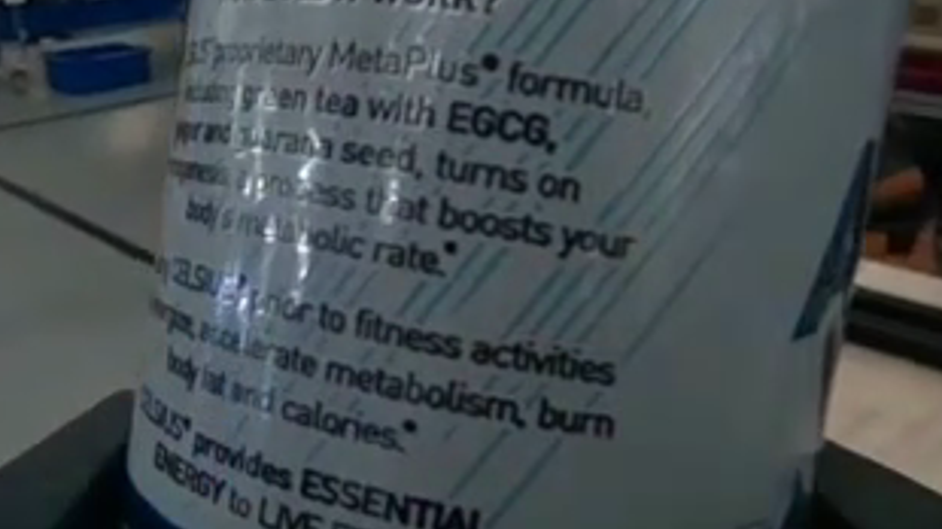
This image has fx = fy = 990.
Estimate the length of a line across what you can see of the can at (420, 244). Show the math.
Actual span ~ 5.0 cm
Edges: (165, 208), (842, 305)
Span in pixels = sqrt((842 - 165)**2 + (305 - 208)**2) = 684 px
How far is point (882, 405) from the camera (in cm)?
70.5
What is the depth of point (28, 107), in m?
5.182
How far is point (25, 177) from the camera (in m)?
4.240
